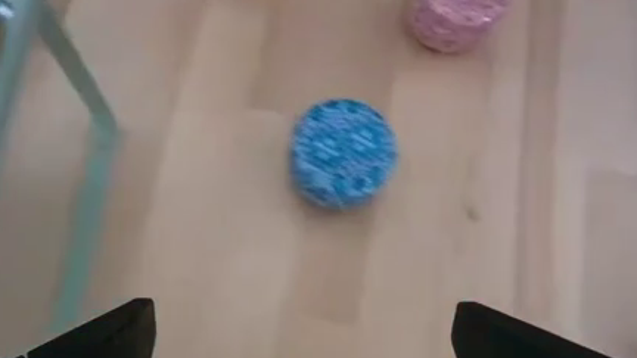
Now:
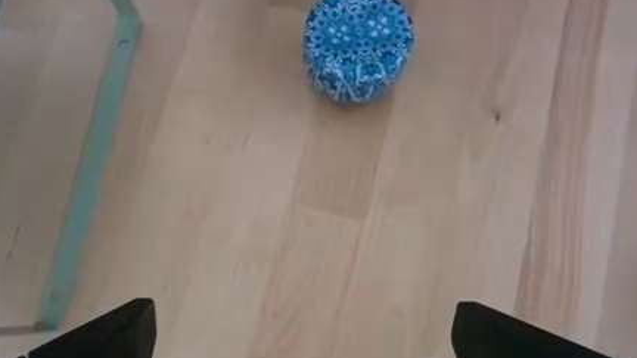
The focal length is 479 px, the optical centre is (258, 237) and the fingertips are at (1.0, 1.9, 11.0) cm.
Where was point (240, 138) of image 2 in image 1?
[228, 245]
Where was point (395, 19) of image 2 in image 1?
[379, 134]
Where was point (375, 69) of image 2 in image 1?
[363, 184]
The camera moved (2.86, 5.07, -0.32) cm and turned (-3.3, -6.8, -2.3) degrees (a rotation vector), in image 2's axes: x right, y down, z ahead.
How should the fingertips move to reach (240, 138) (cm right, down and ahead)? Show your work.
In image 1: (228, 245)
Lens distortion: small
With the camera's turn undone = (228, 245) rotated by (3.3, 6.8, 2.3) degrees = (285, 217)
Disparity in y = 217 − 138 = 79 px
Pixels from centre = 217 − 237 = -20 px
Depth = (focal length × move down − pixels from centre × move ahead) / disparity = (479 × 5.07 − (-20) × (-0.32)) / 79 = (2428.53 − 6.4) / 79 = 2422.13 / 79 = 30.7 cm
Right of the camera = (x − centre x) × depth / focal length = (240 − 258) × 30.7 / 479 = -1.2 cm
Down from the camera = (y − centre y) × depth / focal length = (138 − 237) × 30.7 / 479 = -6.3 cm
From the fingertips = (right, down, depth) − fingertips = (-1.2, -6.3, 30.7) − (1.0, 1.9, 11.0) = (-2.2, -8.2, 19.7) cm
Between the fingers? no
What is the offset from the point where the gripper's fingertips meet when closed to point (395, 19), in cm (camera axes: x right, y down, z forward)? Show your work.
In image 1: (379, 134)
Lens distortion: small
With the camera's turn undone = (379, 134) rotated by (3.3, 6.8, 2.3) degrees = (449, 106)
Disparity in y = 106 − 19 = 87 px
Pixels from centre = 106 − 237 = -131 px
Depth = (focal length × move down − pixels from centre × move ahead) / disparity = (479 × 5.07 − (-131) × (-0.32)) / 87 = (2428.53 − 41.92) / 87 = 2386.61 / 87 = 27.4 cm
Right of the camera ≈ 8.0 cm
Down from the camera ≈ -12.6 cm
From the fingertips = (right, down, depth) − fingertips = (8.0, -12.6, 27.4) − (1.0, 1.9, 11.0) = (7.0, -14.5, 16.4) cm
Between the fingers? no
